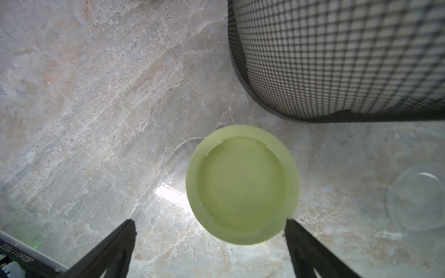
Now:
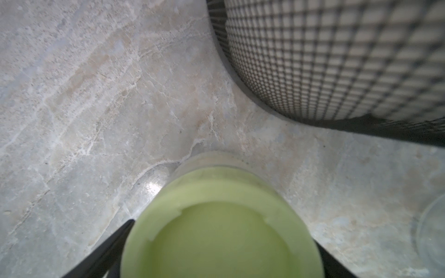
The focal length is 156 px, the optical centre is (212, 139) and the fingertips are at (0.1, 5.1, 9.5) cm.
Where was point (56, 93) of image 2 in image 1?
[126, 88]
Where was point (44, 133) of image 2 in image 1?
[115, 115]
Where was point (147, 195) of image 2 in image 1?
[182, 162]
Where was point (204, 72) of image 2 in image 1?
[226, 77]
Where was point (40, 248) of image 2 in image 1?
[103, 198]
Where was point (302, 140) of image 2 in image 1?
[295, 125]
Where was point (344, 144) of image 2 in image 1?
[327, 129]
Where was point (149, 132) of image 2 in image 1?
[186, 117]
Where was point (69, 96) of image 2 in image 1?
[134, 91]
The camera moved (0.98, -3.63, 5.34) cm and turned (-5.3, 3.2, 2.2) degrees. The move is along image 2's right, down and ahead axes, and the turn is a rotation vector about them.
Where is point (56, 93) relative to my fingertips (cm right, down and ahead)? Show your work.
Same point in image 1: (126, 88)
Lens distortion: small
With the camera's turn undone = (126, 88) rotated by (5.3, -3.2, -2.2) degrees = (109, 73)
Shift in x = 109 − 56 = 53 px
Pixels from centre = 109 − 212 = -103 px
Depth = (focal length × move right − pixels from centre × move ahead) / shift = (156 × 0.98 − (-103) × 5.34) / 53 = (152.88 − (-550.02)) / 53 = 702.9 / 53 = 13.3 cm
Right of the camera ≈ -13.4 cm
Down from the camera ≈ -3.7 cm
Offset = (right, down, depth) − fingertips = (-13.4, -3.7, 13.3) − (0.1, 5.1, 9.5) = (-13.5, -8.8, 3.8) cm
If I closed now, would that point be between the fingertips? no
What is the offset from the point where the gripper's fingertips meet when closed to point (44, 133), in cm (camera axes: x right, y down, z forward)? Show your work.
Same point in image 1: (115, 115)
Lens distortion: small
With the camera's turn undone = (115, 115) rotated by (5.3, -3.2, -2.2) degrees = (99, 103)
Shift in x = 99 − 44 = 55 px
Pixels from centre = 99 − 212 = -113 px
Depth = (focal length × move right − pixels from centre × move ahead) / shift = (156 × 0.98 − (-113) × 5.34) / 55 = (152.88 − (-603.42)) / 55 = 756.3 / 55 = 13.8 cm
Right of the camera = (x − centre x) × depth / focal length = (44 − 212) × 13.8 / 156 = -14.9 cm
Down from the camera = (y − centre y) × depth / focal length = (133 − 139) × 13.8 / 156 = -0.5 cm
Offset = (right, down, depth) − fingertips = (-14.9, -0.5, 13.8) − (0.1, 5.1, 9.5) = (-15.0, -5.6, 4.3) cm
If I closed now, would that point be between the fingertips? no
